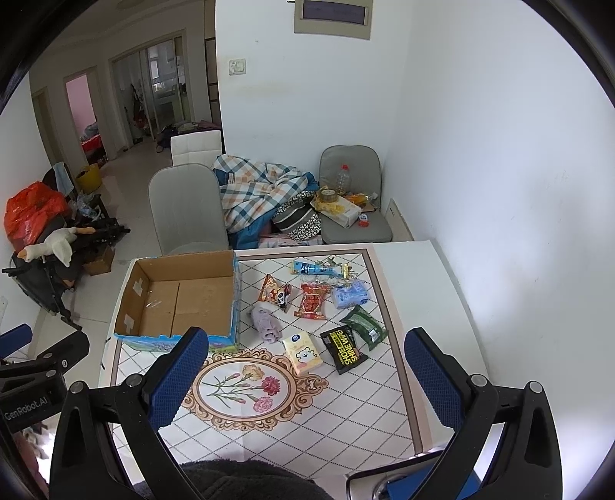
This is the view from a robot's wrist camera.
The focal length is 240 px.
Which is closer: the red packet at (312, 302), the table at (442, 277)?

the red packet

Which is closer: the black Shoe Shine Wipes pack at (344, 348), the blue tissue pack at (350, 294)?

the black Shoe Shine Wipes pack

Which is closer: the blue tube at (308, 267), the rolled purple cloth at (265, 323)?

the rolled purple cloth

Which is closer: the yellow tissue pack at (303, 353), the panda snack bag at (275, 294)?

the yellow tissue pack

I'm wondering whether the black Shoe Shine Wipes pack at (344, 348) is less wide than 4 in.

yes

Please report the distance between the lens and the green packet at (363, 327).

That's 58.3 cm.

